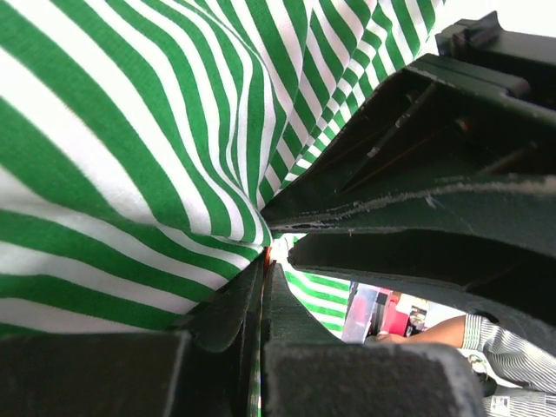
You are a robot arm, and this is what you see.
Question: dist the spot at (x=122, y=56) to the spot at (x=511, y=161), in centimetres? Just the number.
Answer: 8.7

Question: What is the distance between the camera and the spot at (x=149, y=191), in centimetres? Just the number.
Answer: 7.7

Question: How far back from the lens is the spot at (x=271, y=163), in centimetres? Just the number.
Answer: 13.8

